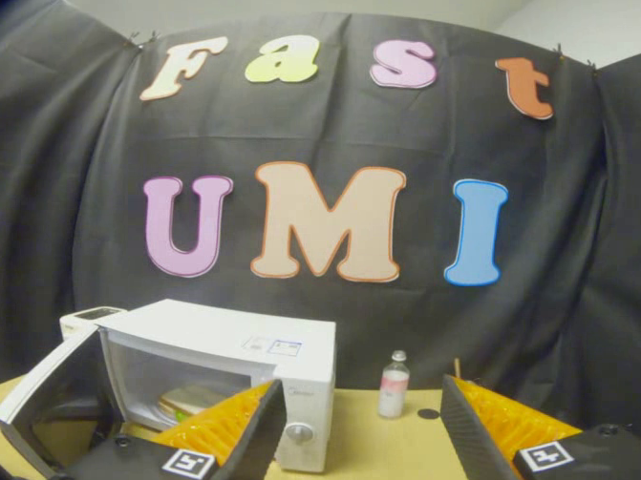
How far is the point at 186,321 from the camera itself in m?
0.55

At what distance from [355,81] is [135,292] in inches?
35.87

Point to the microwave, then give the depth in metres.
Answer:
[234, 353], 0.423 metres

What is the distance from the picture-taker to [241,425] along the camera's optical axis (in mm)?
99

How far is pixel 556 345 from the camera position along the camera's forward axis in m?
0.69

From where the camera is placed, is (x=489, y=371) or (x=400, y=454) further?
(x=489, y=371)

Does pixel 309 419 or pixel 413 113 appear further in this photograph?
pixel 413 113

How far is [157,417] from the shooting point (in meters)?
0.43

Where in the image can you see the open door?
(50, 401)

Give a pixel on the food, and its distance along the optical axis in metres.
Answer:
[187, 401], 0.488 metres

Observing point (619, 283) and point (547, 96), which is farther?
point (547, 96)

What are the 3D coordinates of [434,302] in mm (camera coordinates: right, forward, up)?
(292, 734, -185)

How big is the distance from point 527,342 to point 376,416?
0.51 meters

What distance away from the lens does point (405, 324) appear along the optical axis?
2.423 ft

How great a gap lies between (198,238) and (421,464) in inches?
30.92

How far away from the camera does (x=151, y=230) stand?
2.480ft

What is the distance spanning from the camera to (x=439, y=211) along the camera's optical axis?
0.73 m

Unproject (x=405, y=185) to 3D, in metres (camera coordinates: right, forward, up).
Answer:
(0.210, 0.733, 0.157)

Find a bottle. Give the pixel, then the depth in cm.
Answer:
[394,385], 58.9 cm

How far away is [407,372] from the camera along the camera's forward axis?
0.61 meters

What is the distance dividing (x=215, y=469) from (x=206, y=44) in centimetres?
116.3
